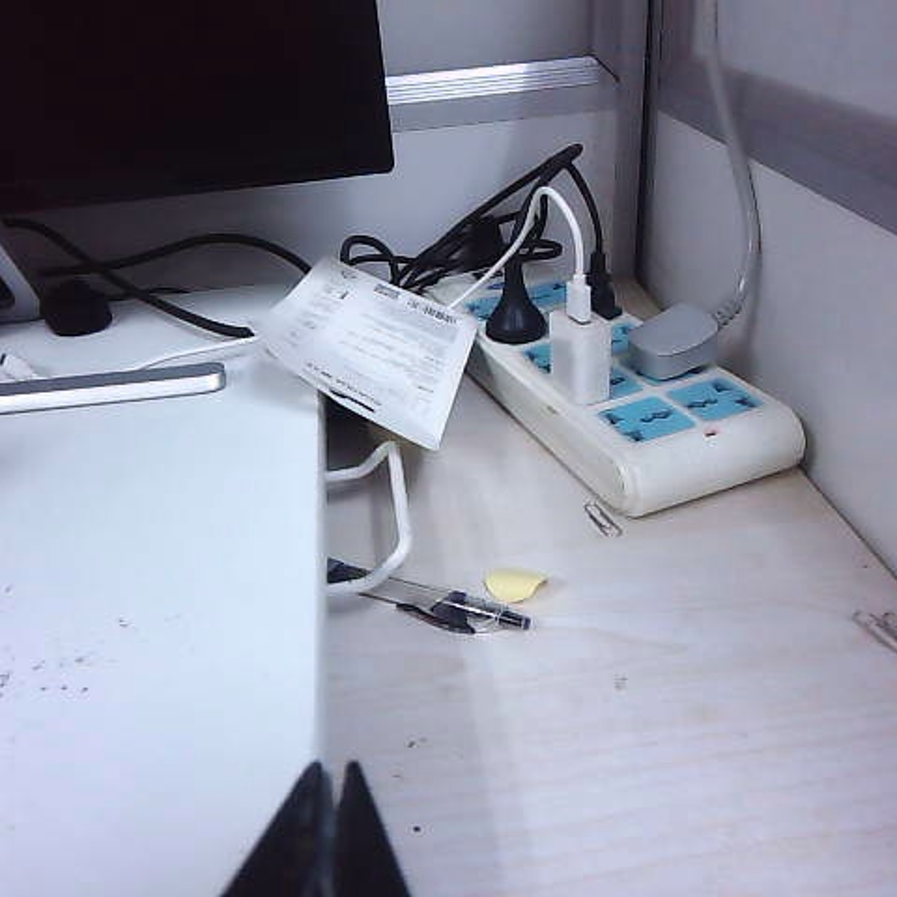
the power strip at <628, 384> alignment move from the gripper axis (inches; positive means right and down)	[4.6, 5.0]
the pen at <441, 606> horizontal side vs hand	right
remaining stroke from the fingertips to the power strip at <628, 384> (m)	0.343
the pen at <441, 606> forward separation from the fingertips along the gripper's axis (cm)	21.0
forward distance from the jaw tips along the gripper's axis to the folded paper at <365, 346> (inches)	13.6
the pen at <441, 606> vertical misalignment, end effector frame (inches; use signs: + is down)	6.5
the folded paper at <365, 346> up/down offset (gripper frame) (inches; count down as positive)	4.2
